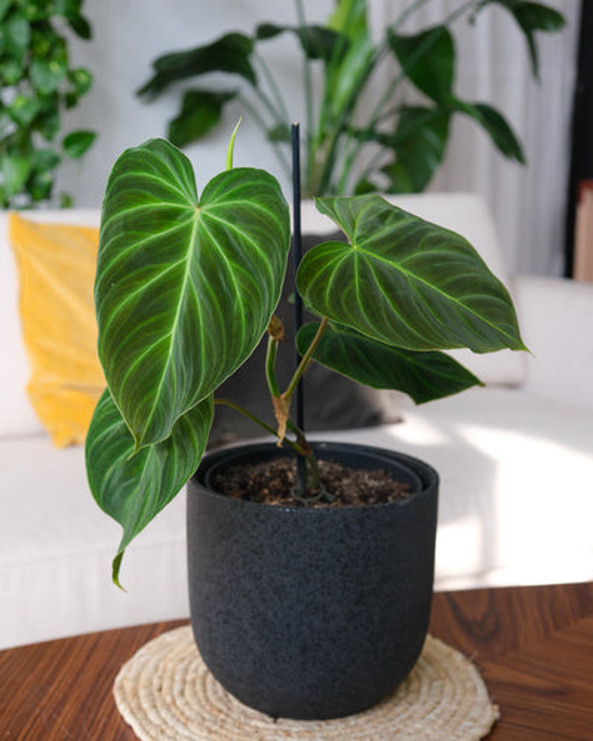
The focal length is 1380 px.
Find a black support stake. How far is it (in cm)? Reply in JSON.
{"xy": [297, 298], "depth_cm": 100.2}
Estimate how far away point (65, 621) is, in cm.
143.1
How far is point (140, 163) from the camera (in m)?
0.87
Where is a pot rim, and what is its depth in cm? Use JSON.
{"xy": [270, 446], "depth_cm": 107.2}
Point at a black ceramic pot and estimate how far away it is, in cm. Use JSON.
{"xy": [312, 589], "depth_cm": 92.4}
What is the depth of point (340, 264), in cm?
89.5
